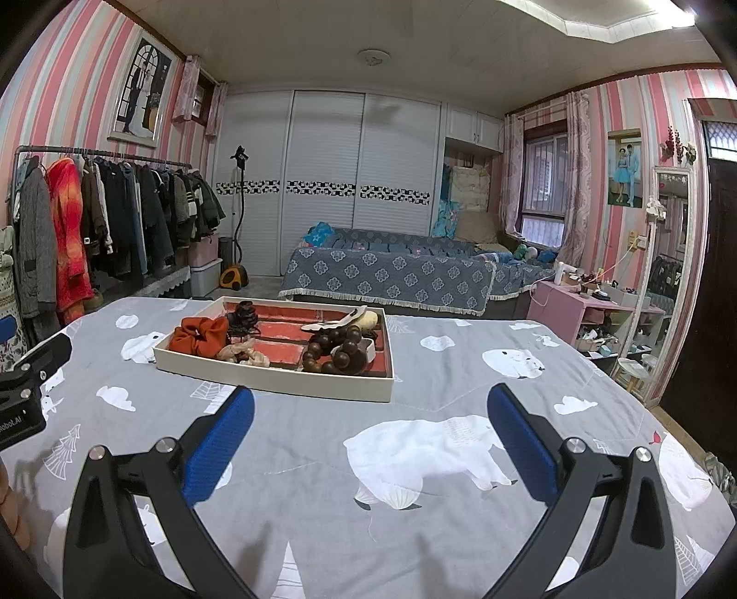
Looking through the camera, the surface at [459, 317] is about 71.0 inches away.
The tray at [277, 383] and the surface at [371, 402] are 4.5 inches apart.
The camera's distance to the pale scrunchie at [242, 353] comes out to 14.3 inches.
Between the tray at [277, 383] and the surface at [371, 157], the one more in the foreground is the tray at [277, 383].
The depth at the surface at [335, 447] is 9.8 inches.
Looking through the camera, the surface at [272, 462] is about 8.6 inches away.
